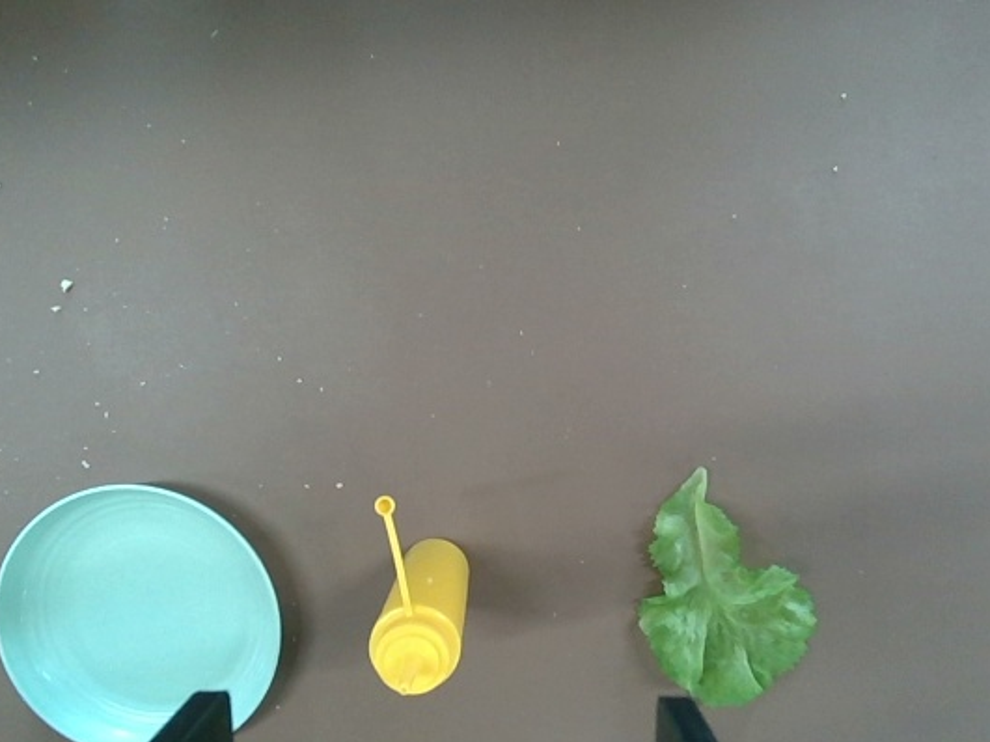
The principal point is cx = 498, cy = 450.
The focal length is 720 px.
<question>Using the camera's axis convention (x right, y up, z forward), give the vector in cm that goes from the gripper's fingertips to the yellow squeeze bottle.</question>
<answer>(-3.0, -3.1, 19.6)</answer>
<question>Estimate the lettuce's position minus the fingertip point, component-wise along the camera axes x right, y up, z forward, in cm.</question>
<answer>(17.1, -6.3, 34.0)</answer>
